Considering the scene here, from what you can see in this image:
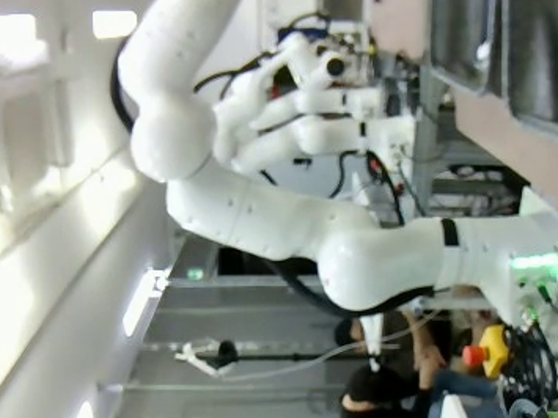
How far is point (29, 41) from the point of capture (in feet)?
9.404

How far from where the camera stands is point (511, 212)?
7.336ft

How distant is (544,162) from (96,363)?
3.675 meters

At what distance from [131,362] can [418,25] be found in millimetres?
3434

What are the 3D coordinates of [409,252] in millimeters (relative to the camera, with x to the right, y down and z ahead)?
(195, 63, 851)

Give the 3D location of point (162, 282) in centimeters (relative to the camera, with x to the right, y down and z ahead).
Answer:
(-110.5, 66.9, 534.9)

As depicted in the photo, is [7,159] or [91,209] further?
[91,209]

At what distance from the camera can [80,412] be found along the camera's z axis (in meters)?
3.365

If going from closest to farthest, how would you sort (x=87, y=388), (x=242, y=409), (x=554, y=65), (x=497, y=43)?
(x=554, y=65)
(x=497, y=43)
(x=87, y=388)
(x=242, y=409)

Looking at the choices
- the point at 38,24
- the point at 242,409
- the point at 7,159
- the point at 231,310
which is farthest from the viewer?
the point at 231,310

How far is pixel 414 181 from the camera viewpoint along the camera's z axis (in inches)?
76.70

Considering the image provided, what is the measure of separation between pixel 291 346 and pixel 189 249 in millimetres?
1857

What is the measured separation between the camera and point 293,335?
4.878 metres

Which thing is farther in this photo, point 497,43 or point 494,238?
point 494,238

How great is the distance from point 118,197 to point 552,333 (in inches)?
154.96

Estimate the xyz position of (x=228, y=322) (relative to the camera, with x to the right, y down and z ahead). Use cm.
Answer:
(-44.9, 98.5, 496.5)

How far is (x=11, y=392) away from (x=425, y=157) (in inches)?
87.86

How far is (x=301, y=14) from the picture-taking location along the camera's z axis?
526.3 cm

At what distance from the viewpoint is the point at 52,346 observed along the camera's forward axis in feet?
10.249

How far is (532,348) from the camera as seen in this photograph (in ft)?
2.984

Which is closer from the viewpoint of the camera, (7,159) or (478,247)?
(478,247)

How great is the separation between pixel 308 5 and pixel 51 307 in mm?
3752

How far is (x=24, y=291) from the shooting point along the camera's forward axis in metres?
2.783
